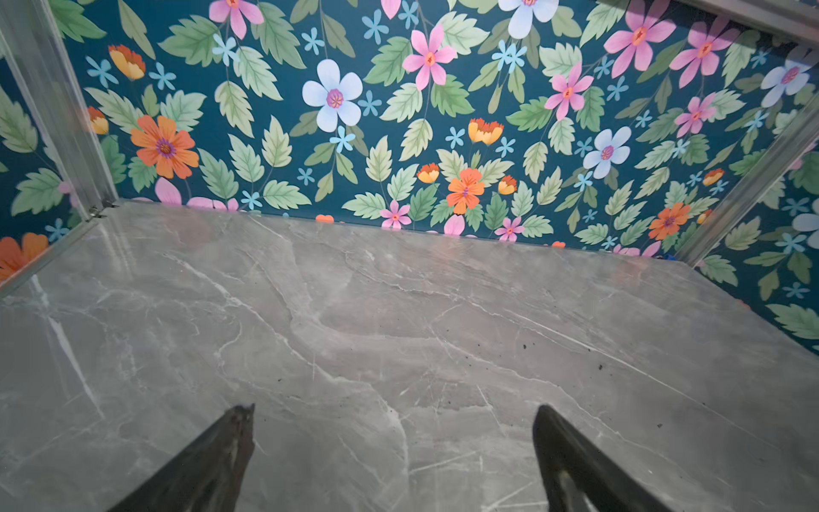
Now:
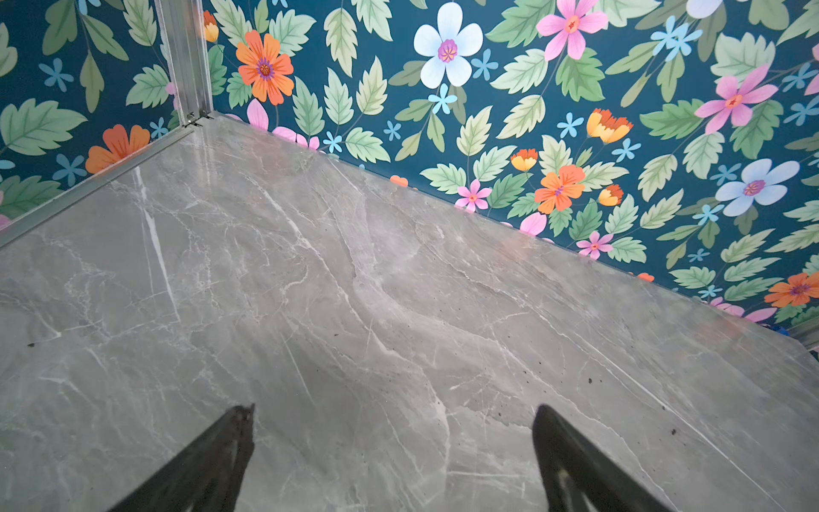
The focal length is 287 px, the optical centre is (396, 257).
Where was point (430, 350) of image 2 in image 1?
[376, 365]
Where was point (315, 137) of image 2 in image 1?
[232, 199]
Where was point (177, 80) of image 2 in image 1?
[71, 178]
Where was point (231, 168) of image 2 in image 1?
[145, 250]
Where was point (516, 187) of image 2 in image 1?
[430, 197]
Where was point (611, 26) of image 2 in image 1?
[459, 55]
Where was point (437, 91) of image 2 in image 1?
[335, 133]
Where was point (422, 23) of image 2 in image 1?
[305, 80]
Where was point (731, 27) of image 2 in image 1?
[545, 41]
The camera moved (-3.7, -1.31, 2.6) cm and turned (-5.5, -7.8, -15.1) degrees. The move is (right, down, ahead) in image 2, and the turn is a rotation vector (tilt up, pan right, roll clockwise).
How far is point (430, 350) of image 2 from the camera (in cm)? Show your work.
Same point in image 1: (376, 365)
Lens distortion: small
Without the rotation = (376, 365) rotated by (5.5, 7.8, 15.1) degrees = (392, 331)
Shift in x = 392 − 430 = -38 px
Pixels from centre = 392 − 396 = -4 px
Depth = (focal length × move right − pixels from centre × move ahead) ÷ shift = (287 × (-3.7) − (-4) × 2.6) ÷ (-38) = (-1061.9 − (-10.4)) ÷ (-38) = -1051.5 ÷ (-38) = 27.7 cm
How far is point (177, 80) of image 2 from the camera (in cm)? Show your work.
Same point in image 1: (71, 178)
Lens distortion: small, but non-square pixels can throw off triangulation
Depth by eye ≈ 38.7 cm
